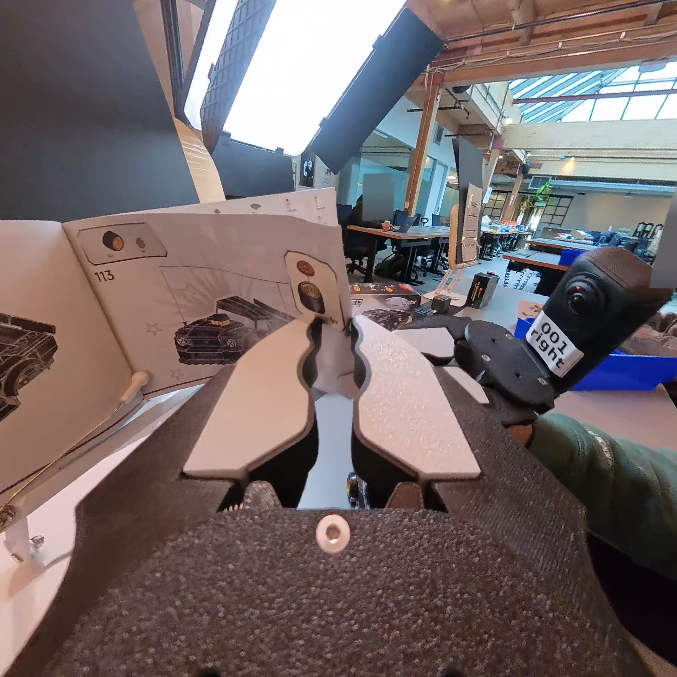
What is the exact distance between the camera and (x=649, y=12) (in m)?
3.035

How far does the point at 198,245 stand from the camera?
18.4 cm

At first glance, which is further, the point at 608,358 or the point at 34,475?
the point at 608,358

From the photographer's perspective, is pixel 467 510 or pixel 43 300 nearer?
pixel 467 510

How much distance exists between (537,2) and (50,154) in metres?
5.683

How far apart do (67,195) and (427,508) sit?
25.9 cm

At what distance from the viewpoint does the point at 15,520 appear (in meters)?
0.144

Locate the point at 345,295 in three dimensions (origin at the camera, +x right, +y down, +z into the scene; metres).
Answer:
(0.003, -0.019, 0.123)

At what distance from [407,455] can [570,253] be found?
115.91 inches

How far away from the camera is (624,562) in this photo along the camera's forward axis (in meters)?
0.283

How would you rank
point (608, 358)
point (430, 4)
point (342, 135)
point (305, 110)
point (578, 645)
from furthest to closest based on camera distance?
point (430, 4)
point (608, 358)
point (342, 135)
point (305, 110)
point (578, 645)

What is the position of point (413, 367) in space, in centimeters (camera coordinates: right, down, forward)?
(2.5, 1.0, 9.4)

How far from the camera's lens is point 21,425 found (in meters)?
0.145

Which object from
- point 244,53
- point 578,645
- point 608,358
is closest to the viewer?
point 578,645

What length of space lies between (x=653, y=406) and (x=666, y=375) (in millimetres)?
109

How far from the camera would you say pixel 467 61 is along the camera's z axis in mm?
4103

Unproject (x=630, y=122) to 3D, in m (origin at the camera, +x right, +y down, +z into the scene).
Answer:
(5.090, -3.761, 4.955)

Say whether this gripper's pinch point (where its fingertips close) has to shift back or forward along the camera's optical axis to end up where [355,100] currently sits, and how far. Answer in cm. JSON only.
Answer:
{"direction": "forward", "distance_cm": 30.1}

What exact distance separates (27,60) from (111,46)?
7.3 cm

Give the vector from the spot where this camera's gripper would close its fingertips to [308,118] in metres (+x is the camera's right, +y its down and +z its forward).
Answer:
(-0.046, -0.342, 0.310)

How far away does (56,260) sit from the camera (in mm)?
163

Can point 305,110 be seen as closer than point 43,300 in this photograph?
No

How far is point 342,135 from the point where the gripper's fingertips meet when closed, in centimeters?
48.2

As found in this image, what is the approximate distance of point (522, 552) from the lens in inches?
2.00

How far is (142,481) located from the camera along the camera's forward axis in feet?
0.197

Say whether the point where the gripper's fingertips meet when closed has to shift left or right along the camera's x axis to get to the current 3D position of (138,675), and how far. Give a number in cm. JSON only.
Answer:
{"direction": "left", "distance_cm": 2.4}

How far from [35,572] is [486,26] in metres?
6.159
